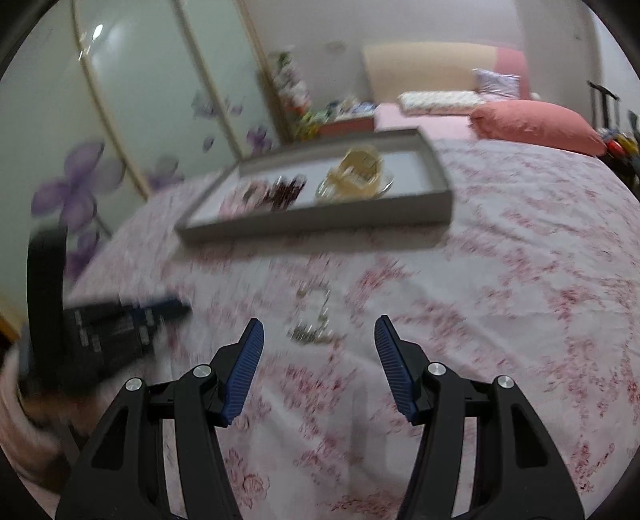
Q: More than 100 cm between the camera and the spot at pixel (137,223)?
A: No.
Q: What's the as-the-crow-flies distance from the spot at pixel (137,223) to the spot at pixel (426,179)? Use a full sentence.
A: Going straight from the spot at pixel (137,223) to the spot at pixel (426,179) covers 61.6 cm.
Q: The spot at pixel (133,135) or the spot at pixel (238,137): which one is farther away from the camera? Use a full sentence.
A: Of the pair the spot at pixel (133,135) and the spot at pixel (238,137), the one farther out is the spot at pixel (238,137).
Q: please estimate depth for the spot at pixel (295,296)
Use a full sentence.
A: The spot at pixel (295,296) is at a depth of 19.2 cm.
Q: Estimate how far from the lens the spot at pixel (445,74) is. Use a full sentence.
A: The scene depth at the spot at pixel (445,74) is 137.7 cm.
Q: Quick one: depth of the spot at pixel (426,179)? Use a full sentence.
A: From where the picture was taken, the spot at pixel (426,179) is about 26.1 cm away.
Q: I'm checking: the spot at pixel (354,89) further than 380 cm from the camera?
A: No.
